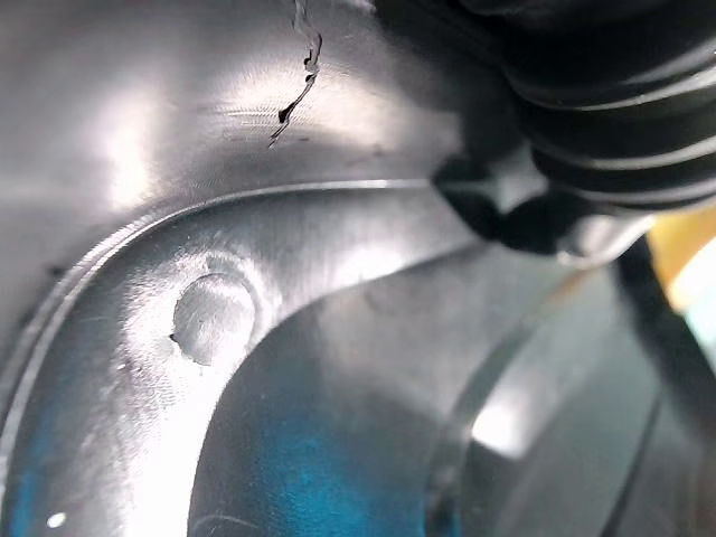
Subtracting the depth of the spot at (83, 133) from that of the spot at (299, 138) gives 1.1 in.
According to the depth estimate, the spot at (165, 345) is 2.5 in from the camera.
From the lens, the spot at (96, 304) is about 2.2 in away.
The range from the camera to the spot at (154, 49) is 1.8 in.
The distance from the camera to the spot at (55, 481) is 2.1 in.
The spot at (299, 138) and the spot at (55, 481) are 3.0 in apart.
